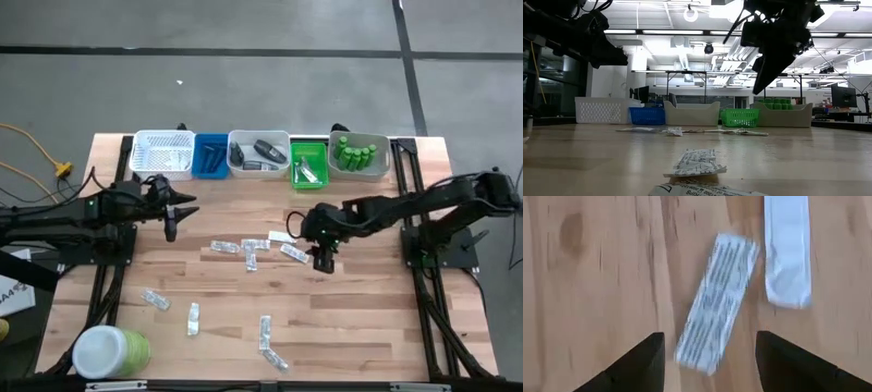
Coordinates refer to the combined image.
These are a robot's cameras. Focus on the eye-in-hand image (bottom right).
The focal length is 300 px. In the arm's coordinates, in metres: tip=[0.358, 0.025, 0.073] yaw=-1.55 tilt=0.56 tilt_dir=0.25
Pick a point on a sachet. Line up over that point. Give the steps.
Sachet: pixel (717, 302)
Spot straight below the gripper: (721, 344)
Offset right in the picture ≈ -0.002 m
Offset up in the picture ≈ 0.026 m
Picture right, in the arm's axes = (cos(yaw), sin(yaw)) = (cos(-1.55), sin(-1.55)) = (0.021, -1.000)
Picture up, in the arm's axes = (-sin(yaw), cos(yaw)) = (1.000, 0.021)
Move = offset right · picture right + offset up · picture up = -0.002 · (0.021, -1.000) + 0.026 · (1.000, 0.021) = (0.026, 0.003) m
Target = tip + move = (0.358, 0.025) + (0.026, 0.003) = (0.384, 0.028) m
Length of the move = √(0.026² + 0.003²) = 0.026 m
Lined up before the move (within 0.02 m)? 0.026 ≥ 0.02, so no
